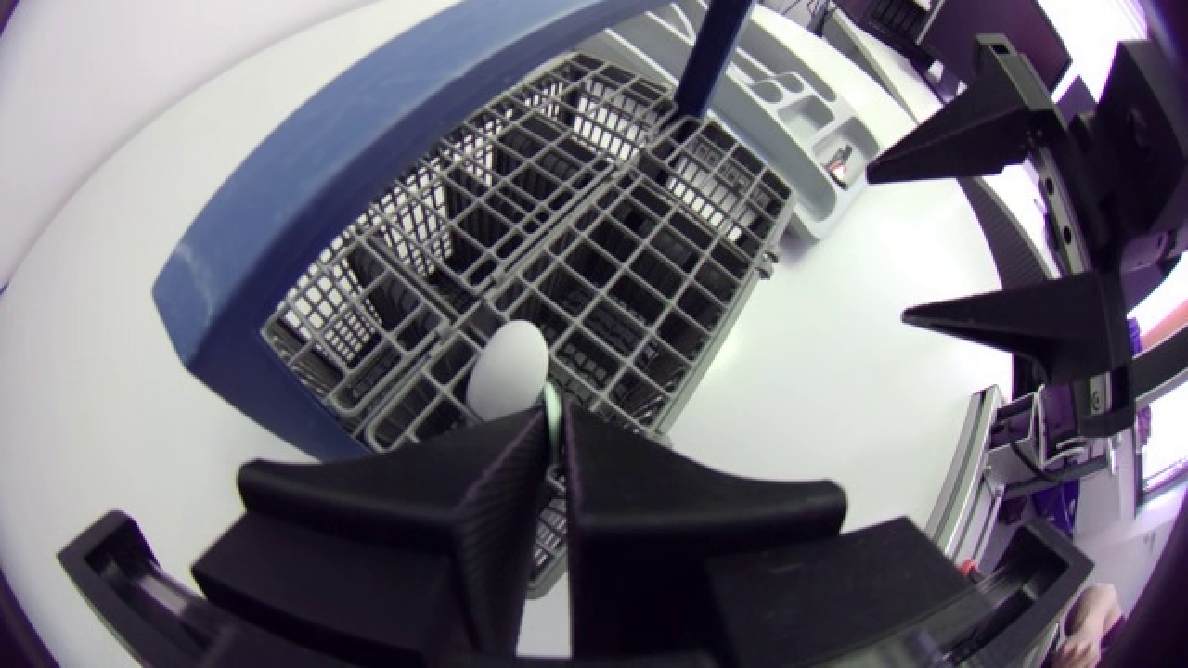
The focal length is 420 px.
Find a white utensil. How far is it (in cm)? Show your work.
Location: (505, 368)
Opposite edges: (479, 358), (541, 388)
Apparent span = √((541 - 479)² + (388 - 358)²) = 69 px
True span ≈ 1.9 cm
Depth = focal length × true span / apparent span = 420 × 1.9 / 69 = 11.6 cm
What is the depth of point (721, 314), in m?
0.150
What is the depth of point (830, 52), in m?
0.613
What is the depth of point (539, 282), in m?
0.143
